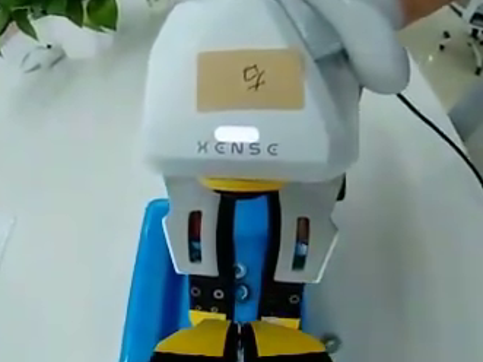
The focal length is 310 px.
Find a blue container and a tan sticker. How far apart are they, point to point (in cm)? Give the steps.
Blue container: pixel (159, 298), depth ≈ 23.5 cm
Tan sticker: pixel (237, 79), depth ≈ 6.9 cm
Offset in the image plane ≈ 13.6 cm
Depth offset = 23.5 - 6.9 = 16.6 cm
Distance = √(offset in the image plane² + depth offset²) = √(13.6² + 16.6²) = 21.5 cm
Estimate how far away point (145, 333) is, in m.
0.200
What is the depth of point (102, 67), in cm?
50.9
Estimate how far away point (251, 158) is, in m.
0.071
